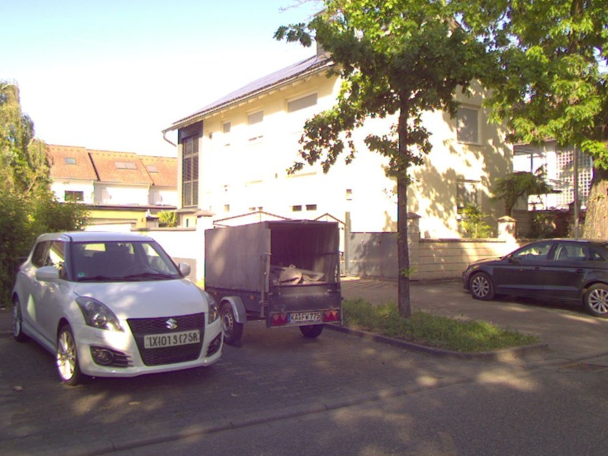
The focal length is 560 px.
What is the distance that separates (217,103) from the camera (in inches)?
882

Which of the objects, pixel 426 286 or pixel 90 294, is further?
pixel 426 286

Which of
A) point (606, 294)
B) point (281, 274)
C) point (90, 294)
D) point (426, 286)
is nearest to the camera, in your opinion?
point (90, 294)

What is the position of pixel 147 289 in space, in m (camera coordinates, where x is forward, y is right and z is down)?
(5.67, -1.62, 0.60)

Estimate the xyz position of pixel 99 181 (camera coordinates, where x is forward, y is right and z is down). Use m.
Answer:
(52.14, -19.71, -4.26)

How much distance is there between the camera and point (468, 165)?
21.7 metres

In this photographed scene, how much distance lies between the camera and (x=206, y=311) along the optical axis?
604 centimetres

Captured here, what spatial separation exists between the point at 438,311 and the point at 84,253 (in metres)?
5.57

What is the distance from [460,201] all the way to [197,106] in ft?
38.4

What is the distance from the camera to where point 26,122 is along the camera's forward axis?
101 ft

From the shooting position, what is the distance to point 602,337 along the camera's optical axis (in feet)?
28.7

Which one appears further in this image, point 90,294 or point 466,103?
point 466,103

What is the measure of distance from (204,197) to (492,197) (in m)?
12.0

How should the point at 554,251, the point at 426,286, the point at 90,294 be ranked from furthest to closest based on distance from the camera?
the point at 426,286 > the point at 554,251 > the point at 90,294

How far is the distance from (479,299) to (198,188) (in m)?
15.9

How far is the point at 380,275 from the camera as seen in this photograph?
16.2m

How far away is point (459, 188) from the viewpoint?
2160 cm

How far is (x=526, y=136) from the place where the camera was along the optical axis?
1592cm

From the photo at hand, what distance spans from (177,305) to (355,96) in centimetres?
572

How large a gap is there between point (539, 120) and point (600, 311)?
497 centimetres

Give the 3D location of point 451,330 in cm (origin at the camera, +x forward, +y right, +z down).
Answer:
(807, 200, 136)

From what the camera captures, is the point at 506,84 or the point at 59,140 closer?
the point at 506,84

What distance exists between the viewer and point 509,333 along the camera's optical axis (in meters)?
8.25
